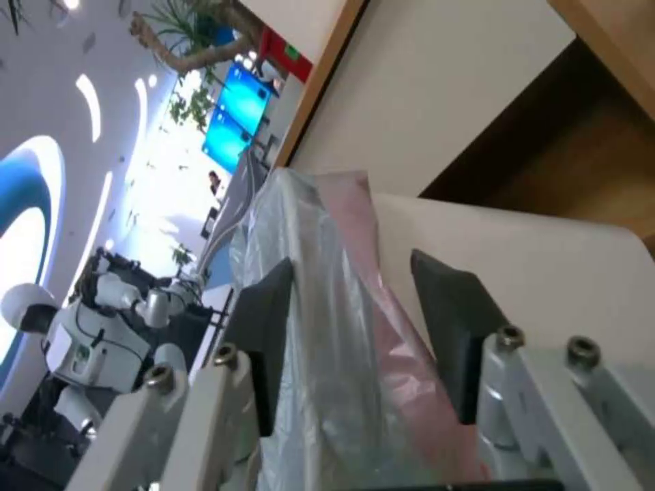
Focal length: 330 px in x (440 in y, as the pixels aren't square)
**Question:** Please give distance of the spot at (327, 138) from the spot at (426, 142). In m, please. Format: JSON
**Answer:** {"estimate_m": 0.116}

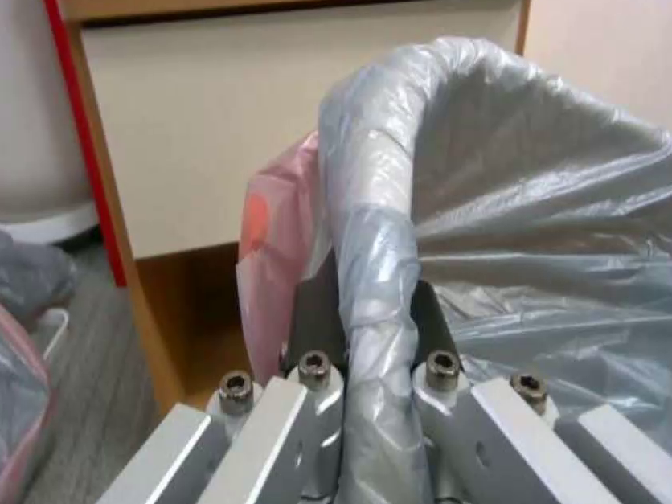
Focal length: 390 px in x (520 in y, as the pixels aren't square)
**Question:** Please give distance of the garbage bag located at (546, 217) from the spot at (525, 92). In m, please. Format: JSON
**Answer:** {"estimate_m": 0.047}

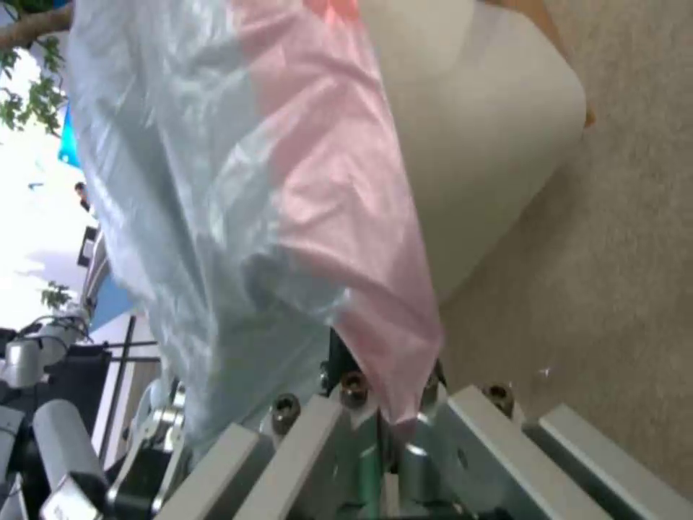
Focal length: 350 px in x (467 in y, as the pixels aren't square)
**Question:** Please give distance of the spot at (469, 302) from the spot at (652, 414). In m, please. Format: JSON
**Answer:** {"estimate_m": 0.252}

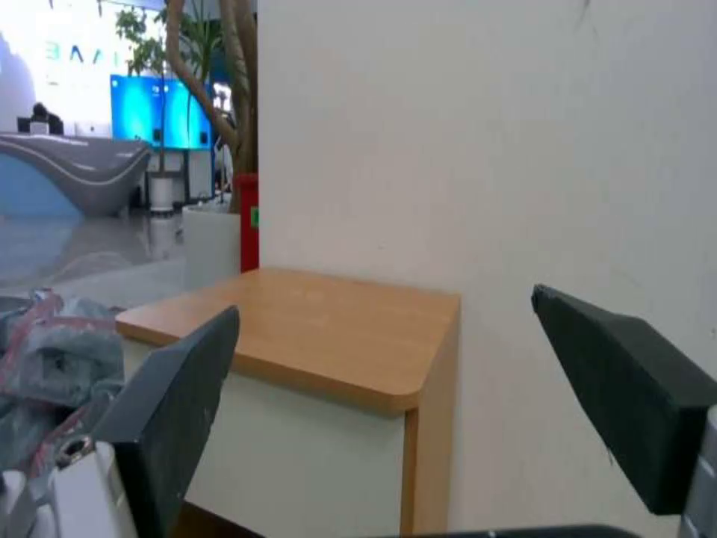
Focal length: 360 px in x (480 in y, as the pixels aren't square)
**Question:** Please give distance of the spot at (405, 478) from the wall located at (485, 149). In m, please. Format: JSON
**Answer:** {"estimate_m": 0.418}

